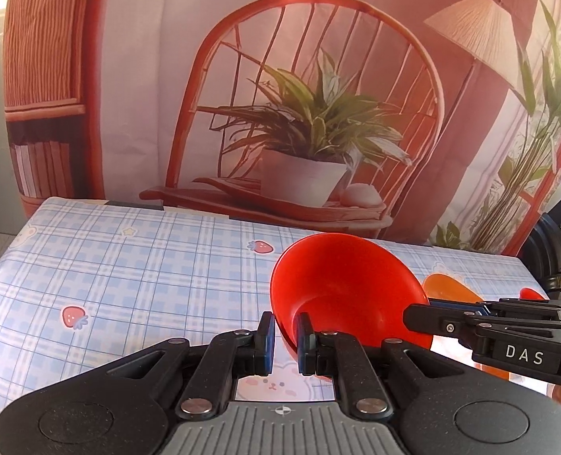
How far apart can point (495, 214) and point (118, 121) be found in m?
0.774

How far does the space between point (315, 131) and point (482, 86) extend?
1.016 ft

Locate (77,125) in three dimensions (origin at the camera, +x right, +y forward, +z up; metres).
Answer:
(-0.296, 0.343, 0.155)

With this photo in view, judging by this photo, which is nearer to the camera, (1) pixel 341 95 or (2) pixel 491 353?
(2) pixel 491 353

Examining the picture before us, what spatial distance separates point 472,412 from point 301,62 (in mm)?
399

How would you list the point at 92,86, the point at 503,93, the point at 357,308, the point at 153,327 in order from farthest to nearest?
the point at 503,93 > the point at 92,86 > the point at 153,327 > the point at 357,308

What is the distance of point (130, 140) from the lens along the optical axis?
38.1 centimetres

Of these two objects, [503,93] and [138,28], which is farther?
[503,93]

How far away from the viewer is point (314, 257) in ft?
0.646

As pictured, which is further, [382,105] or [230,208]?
[230,208]

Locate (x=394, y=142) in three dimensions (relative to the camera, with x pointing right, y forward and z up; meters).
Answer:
(0.183, 0.442, 0.140)

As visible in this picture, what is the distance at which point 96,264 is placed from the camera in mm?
270

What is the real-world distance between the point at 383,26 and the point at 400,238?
420 mm

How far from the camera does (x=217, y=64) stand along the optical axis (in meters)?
0.337

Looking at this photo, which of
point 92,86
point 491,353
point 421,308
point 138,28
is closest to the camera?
point 491,353

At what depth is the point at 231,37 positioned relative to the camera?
1.037 ft

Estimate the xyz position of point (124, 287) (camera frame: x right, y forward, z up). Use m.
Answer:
(-0.153, 0.259, -0.057)

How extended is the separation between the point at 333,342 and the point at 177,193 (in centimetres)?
41.4

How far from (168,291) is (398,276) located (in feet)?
0.680

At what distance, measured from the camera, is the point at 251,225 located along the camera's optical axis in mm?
391

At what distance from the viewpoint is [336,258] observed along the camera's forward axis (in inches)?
7.88

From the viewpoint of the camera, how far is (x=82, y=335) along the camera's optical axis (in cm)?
20.4

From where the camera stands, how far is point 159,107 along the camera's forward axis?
0.362 meters
